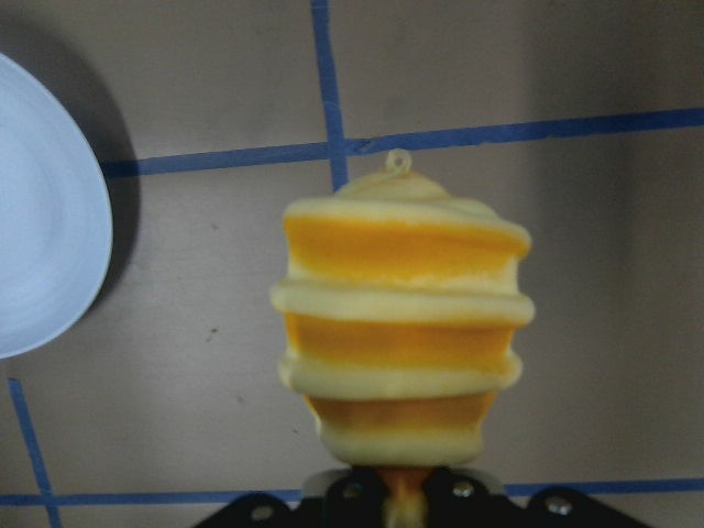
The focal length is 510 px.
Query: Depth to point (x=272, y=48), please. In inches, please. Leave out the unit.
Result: 11.5
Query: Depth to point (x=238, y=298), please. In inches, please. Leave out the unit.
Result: 13.1
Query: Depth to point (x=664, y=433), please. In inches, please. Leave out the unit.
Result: 13.2
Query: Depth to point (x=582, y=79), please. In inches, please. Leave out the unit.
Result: 11.2
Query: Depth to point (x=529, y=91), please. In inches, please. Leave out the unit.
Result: 11.3
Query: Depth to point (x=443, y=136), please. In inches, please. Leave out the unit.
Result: 11.7
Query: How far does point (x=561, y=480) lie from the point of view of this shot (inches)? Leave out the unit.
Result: 13.8
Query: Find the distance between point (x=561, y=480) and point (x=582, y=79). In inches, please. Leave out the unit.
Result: 10.2
